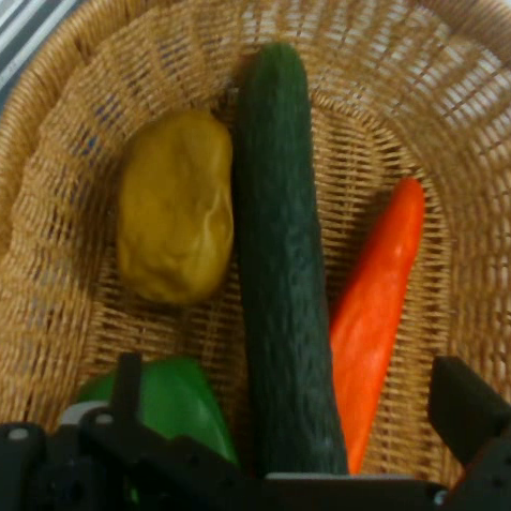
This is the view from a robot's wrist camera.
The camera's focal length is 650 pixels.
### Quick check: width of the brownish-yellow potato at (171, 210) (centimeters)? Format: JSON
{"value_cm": 5.0}

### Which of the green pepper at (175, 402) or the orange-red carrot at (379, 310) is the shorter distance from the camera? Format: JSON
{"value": "green pepper"}

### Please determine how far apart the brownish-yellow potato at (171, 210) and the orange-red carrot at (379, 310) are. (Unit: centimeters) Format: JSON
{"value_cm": 10.3}

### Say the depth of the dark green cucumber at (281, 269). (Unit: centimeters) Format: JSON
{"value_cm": 26.4}

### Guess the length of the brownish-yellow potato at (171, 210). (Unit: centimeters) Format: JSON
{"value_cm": 8.8}

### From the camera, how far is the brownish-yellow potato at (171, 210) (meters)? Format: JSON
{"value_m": 0.282}

